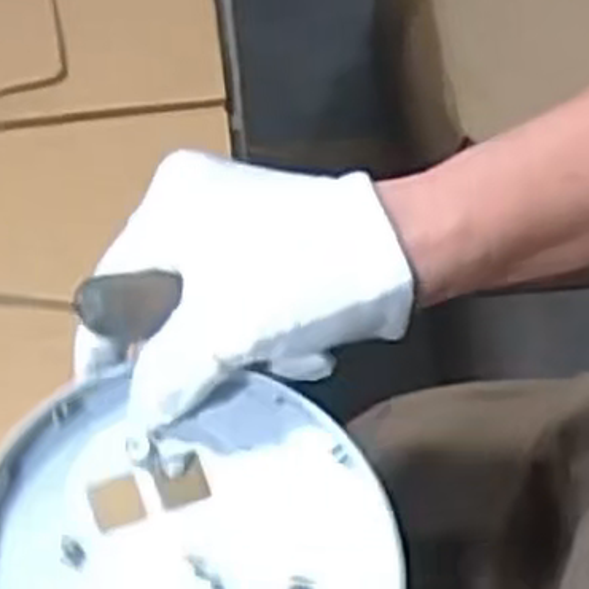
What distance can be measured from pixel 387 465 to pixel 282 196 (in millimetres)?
233

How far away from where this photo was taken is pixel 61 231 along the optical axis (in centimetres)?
56.5

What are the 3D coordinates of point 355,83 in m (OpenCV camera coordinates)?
(0.080, -0.286, 1.557)

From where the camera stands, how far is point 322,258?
1.145ft

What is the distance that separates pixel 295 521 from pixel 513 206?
0.123 meters

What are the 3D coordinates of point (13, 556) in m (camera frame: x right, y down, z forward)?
(-0.091, 0.085, 0.358)

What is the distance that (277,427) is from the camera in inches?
14.85

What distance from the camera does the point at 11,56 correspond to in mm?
579

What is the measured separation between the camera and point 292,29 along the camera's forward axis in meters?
1.658

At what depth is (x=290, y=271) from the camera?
34.8 cm

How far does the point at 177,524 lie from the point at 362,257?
0.109 metres

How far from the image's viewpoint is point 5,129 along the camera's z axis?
0.567 meters

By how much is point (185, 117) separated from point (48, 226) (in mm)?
89

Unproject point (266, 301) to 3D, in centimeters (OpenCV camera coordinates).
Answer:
(-0.9, 0.2, 34.4)

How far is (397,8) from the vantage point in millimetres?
1480

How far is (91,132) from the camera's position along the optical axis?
56.9 centimetres

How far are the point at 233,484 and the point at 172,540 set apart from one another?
0.027m
